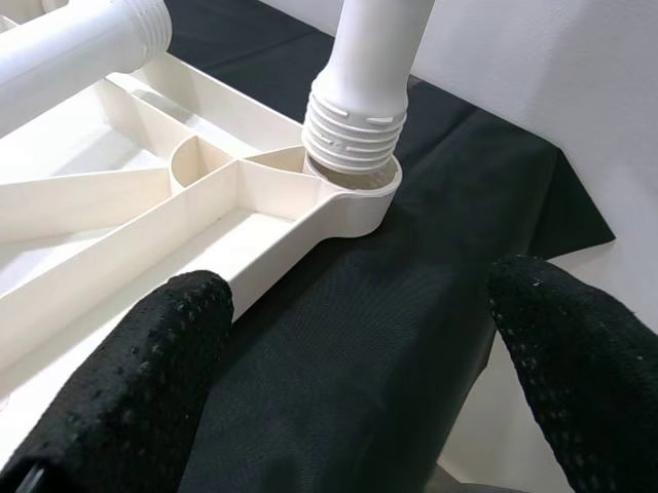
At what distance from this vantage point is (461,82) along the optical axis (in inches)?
15.49

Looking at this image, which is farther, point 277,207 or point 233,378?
point 277,207

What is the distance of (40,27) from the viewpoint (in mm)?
233

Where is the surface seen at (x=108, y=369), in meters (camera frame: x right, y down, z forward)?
(-0.033, 0.018, 0.061)

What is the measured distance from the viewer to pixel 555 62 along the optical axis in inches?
13.46

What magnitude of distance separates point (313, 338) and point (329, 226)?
68 mm

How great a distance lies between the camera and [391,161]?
0.831ft

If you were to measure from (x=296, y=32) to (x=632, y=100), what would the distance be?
1.004 ft

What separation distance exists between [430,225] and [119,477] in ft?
0.766

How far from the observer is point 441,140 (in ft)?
1.124

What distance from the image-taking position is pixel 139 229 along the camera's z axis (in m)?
0.208

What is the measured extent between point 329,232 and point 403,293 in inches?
2.16

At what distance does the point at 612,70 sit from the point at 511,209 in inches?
5.72

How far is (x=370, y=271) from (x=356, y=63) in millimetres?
107

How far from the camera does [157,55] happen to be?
29.5 cm

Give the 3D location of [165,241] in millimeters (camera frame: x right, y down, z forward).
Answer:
(-89, -3, 222)

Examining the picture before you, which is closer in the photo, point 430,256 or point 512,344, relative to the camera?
point 512,344

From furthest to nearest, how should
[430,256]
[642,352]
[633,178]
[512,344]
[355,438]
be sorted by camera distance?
[633,178], [430,256], [355,438], [512,344], [642,352]

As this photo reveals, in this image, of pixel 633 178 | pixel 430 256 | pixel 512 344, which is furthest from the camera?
pixel 633 178

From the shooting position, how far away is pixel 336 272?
22.9 centimetres

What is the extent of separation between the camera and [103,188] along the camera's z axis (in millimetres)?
226

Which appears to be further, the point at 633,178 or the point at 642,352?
the point at 633,178

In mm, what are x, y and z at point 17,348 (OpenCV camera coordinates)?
(-134, 43, 178)
